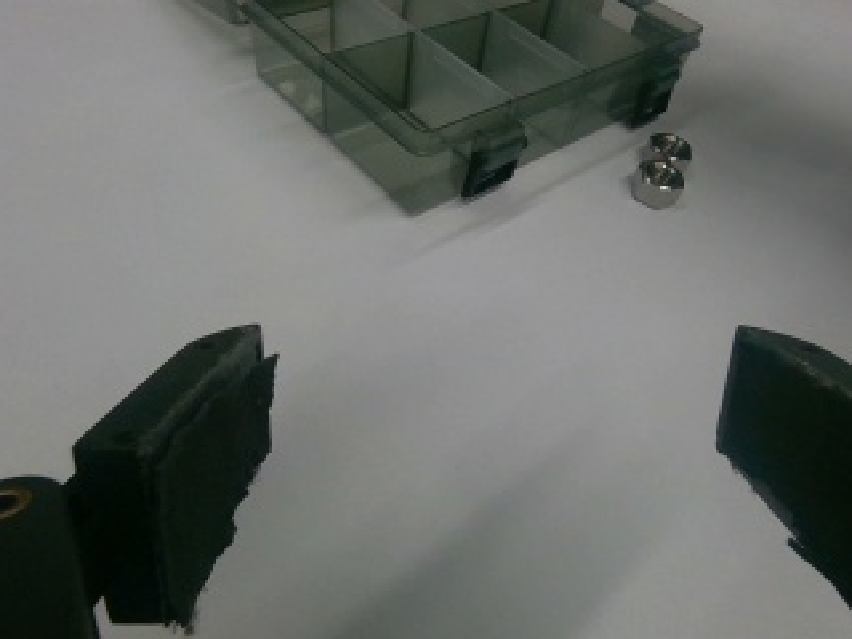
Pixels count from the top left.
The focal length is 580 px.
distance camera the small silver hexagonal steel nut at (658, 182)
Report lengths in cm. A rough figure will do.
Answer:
around 27 centimetres
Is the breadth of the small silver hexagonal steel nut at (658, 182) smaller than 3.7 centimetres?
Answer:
yes
